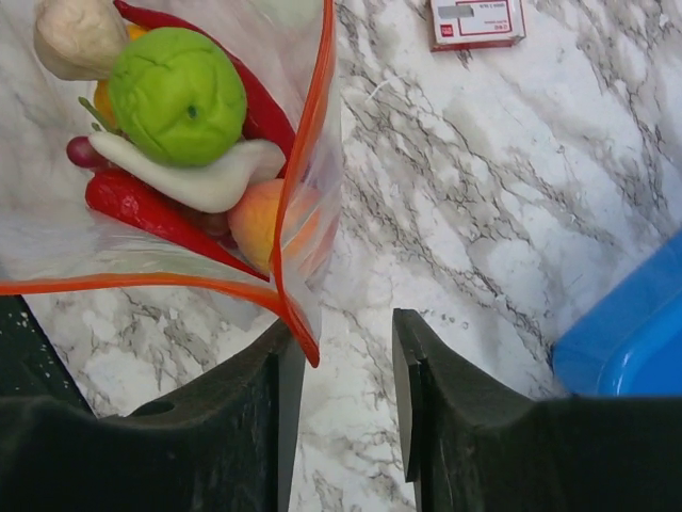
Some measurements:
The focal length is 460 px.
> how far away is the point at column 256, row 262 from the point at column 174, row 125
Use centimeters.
~9.7 centimeters.
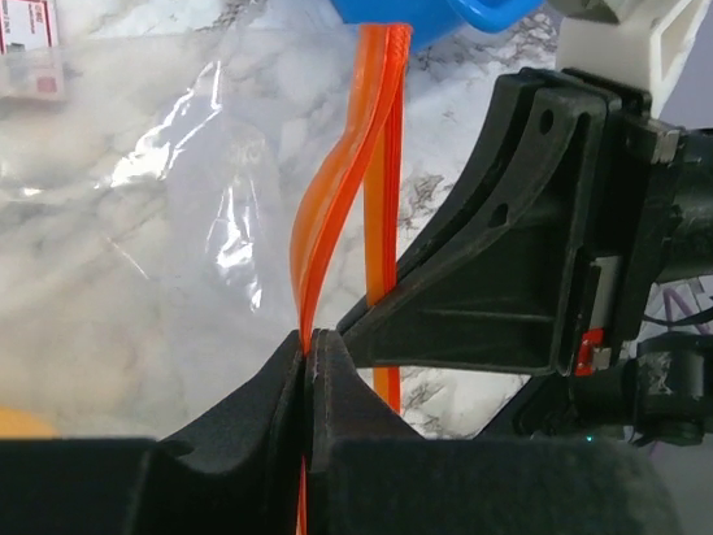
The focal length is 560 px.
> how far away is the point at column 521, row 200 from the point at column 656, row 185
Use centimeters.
~3.9 centimeters.
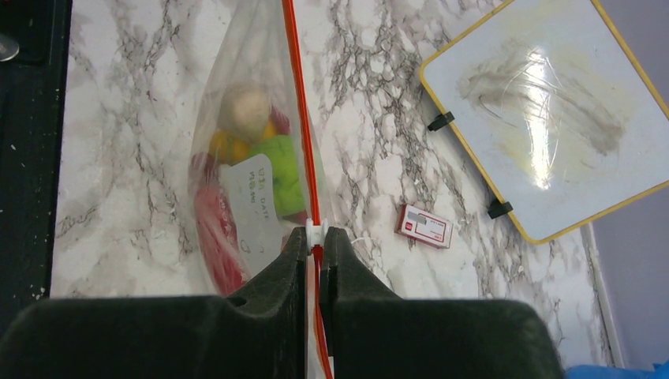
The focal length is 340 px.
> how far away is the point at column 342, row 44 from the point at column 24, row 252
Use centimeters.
~41.5 centimeters.
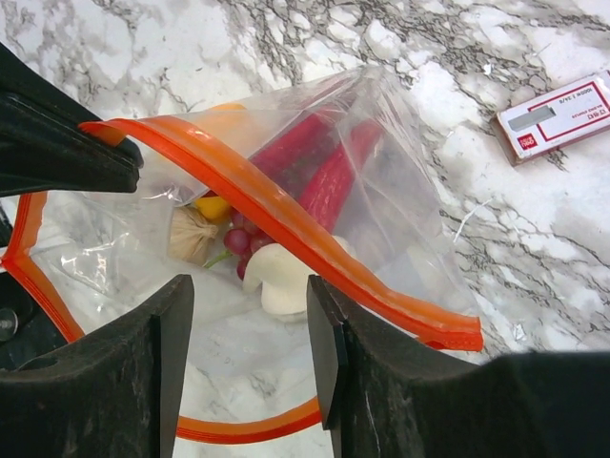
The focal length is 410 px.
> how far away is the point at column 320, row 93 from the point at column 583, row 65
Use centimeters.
~18.5 centimeters.
